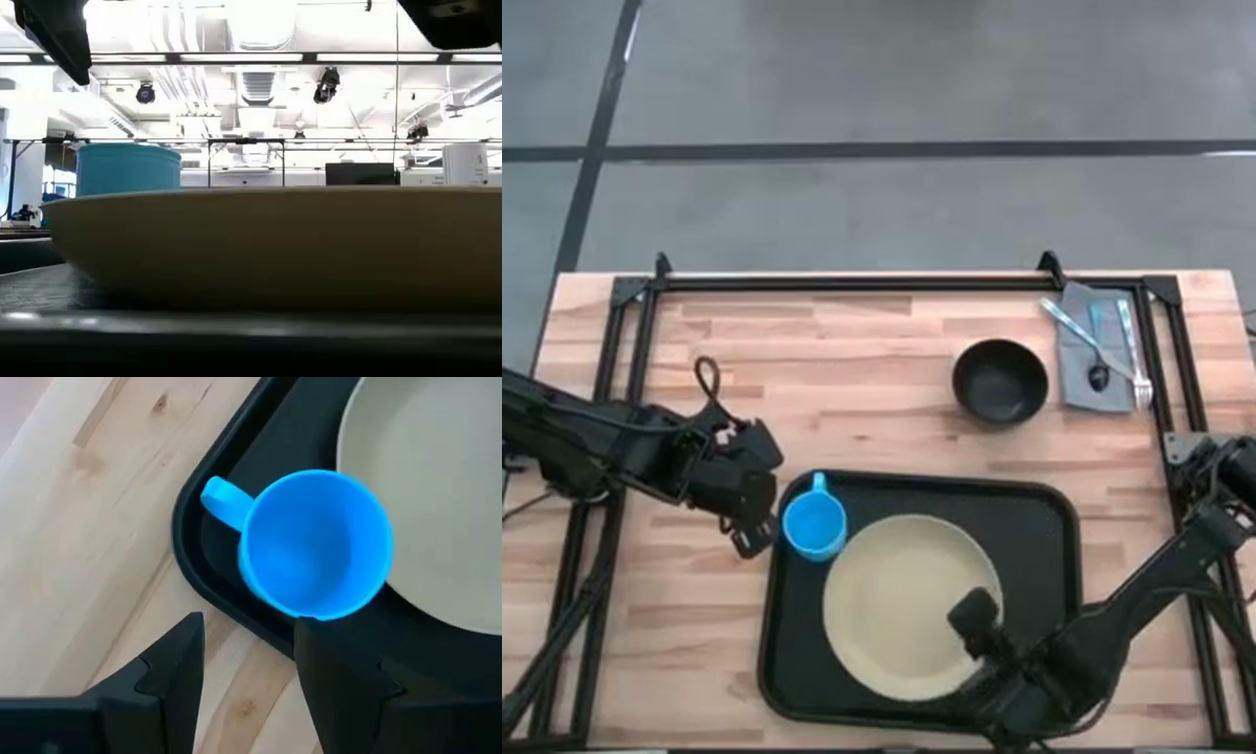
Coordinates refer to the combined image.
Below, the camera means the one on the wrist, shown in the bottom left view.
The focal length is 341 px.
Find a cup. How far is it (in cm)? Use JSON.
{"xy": [316, 555], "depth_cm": 28.2}
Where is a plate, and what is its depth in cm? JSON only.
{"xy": [449, 492], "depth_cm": 29.9}
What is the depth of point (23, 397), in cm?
29.4
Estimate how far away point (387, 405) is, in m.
0.29
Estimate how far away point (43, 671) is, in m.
0.29
